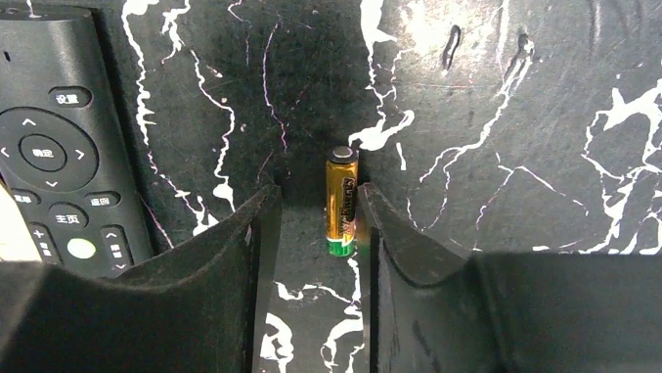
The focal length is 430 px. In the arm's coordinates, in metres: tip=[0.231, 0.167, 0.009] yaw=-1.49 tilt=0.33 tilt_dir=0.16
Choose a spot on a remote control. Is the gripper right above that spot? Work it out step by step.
Remote control: pixel (23, 55)
Spot straight below the gripper: (315, 189)
Offset right in the picture ≈ -0.074 m
Offset up in the picture ≈ 0.055 m
Picture right, in the arm's axes = (cos(yaw), sin(yaw)) = (cos(-1.49), sin(-1.49)) = (0.081, -0.997)
Picture up, in the arm's axes = (-sin(yaw), cos(yaw)) = (0.997, 0.081)
Move = offset right · picture right + offset up · picture up = -0.074 · (0.081, -0.997) + 0.055 · (0.997, 0.081) = (0.049, 0.078) m
New position = tip + move = (0.231, 0.167) + (0.049, 0.078) = (0.280, 0.245) m
Distance to move = √(0.049² + 0.078²) = 0.092 m
Lined up (within 0.02 m)? 0.092 ≥ 0.02, so no
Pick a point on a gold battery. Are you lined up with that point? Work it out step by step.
Gold battery: pixel (343, 158)
Spot straight below the gripper: (315, 189)
Offset right in the picture ≈ 0.010 m
Offset up in the picture ≈ 0.016 m
Picture right, in the arm's axes = (cos(yaw), sin(yaw)) = (cos(-1.49), sin(-1.49)) = (0.081, -0.997)
Picture up, in the arm's axes = (-sin(yaw), cos(yaw)) = (0.997, 0.081)
Move = offset right · picture right + offset up · picture up = 0.010 · (0.081, -0.997) + 0.016 · (0.997, 0.081) = (0.017, -0.009) m
New position = tip + move = (0.231, 0.167) + (0.017, -0.009) = (0.248, 0.158) m
Distance to move = √(0.017² + (-0.009)²) = 0.019 m
Lined up (within 0.02 m)? 0.019 < 0.02, so yes
